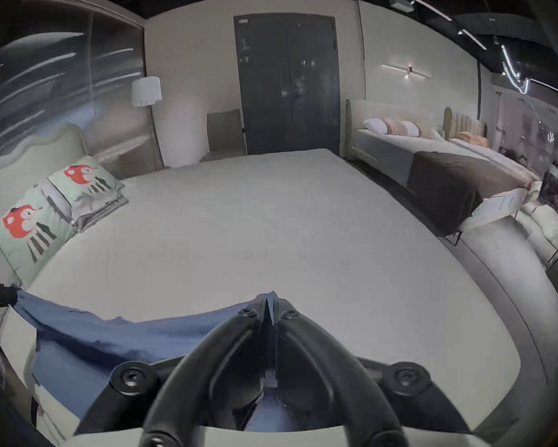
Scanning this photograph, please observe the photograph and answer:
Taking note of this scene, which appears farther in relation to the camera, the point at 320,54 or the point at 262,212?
the point at 320,54

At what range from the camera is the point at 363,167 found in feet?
8.019

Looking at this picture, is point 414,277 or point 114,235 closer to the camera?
point 414,277

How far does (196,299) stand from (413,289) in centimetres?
43.5

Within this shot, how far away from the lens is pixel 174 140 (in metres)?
2.367

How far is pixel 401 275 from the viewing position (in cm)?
34.5

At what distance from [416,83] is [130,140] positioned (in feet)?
14.612

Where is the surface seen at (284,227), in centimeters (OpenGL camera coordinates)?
(1.4, -1.0, -51.9)

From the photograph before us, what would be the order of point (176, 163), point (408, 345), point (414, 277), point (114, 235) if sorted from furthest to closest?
point (176, 163) > point (114, 235) > point (414, 277) > point (408, 345)

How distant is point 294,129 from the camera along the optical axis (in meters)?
2.585

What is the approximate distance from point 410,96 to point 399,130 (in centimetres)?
110.8

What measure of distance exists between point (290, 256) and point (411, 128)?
9.530 feet

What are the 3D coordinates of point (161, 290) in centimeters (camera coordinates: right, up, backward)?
(-25.3, -14.7, -34.7)

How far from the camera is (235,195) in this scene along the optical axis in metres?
0.705

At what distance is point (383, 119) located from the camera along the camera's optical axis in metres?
2.182

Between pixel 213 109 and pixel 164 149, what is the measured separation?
95.7 centimetres

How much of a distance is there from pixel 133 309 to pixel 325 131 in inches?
118.22

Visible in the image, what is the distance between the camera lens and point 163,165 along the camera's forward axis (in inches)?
99.23

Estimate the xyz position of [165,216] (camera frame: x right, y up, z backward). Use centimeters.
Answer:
(-41.2, 2.2, -61.2)

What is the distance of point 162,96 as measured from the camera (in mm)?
1991

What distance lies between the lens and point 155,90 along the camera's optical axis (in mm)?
1451

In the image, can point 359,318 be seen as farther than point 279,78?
No

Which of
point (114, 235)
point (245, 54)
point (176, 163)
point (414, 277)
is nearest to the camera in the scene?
point (414, 277)
